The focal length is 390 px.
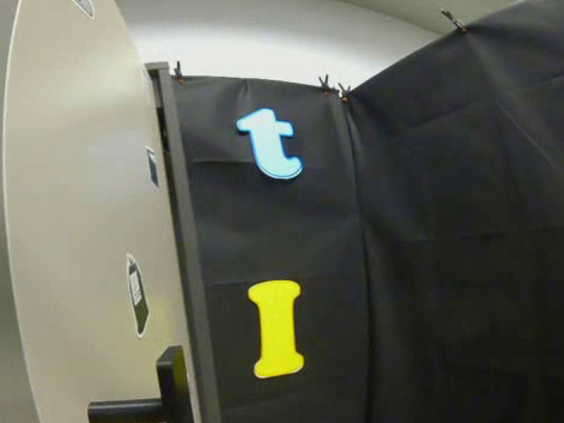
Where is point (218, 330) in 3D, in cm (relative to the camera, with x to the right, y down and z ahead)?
(-14.4, 31.3, 84.4)

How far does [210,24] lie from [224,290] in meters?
1.115

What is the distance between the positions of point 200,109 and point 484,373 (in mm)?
1001

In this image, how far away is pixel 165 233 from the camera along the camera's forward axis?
32.8 cm

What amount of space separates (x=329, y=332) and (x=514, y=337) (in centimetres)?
49.1

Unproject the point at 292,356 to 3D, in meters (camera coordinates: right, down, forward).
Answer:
(0.039, 0.408, 0.904)

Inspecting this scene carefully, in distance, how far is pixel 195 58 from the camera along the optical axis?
3.874ft

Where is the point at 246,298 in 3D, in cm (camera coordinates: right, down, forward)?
(-8.4, 23.8, 89.7)

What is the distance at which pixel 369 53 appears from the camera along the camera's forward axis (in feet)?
5.390

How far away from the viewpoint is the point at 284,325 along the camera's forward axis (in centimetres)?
91.8

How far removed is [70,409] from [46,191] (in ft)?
0.275

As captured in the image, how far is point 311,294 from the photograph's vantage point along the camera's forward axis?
974 mm

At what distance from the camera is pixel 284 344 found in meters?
0.904

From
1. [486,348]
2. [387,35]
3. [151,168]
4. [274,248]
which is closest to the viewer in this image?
[151,168]

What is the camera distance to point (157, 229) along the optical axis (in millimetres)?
290

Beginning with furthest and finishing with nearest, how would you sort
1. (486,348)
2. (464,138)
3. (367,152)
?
(367,152) > (464,138) > (486,348)

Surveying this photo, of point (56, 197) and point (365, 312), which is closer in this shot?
point (56, 197)

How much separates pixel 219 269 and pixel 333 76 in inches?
37.78

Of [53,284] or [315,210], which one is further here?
[315,210]

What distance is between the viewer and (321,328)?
3.140ft

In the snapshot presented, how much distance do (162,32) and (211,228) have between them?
0.852 metres

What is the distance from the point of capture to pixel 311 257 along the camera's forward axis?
1.006 meters

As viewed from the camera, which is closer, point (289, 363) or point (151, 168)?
point (151, 168)
